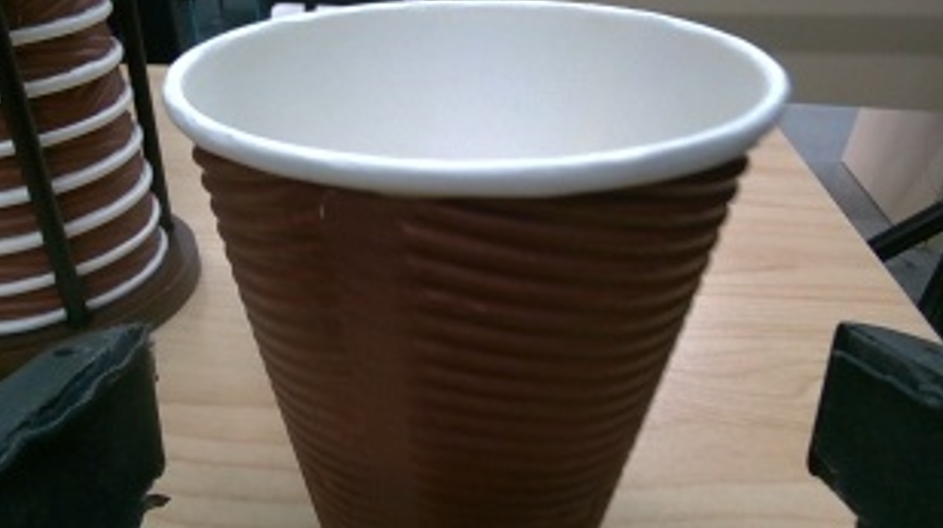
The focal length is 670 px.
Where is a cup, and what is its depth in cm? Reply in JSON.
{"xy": [532, 251], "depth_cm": 7.3}
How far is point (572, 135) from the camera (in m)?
0.138
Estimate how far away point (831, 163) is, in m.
2.058
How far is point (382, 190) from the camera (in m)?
0.069
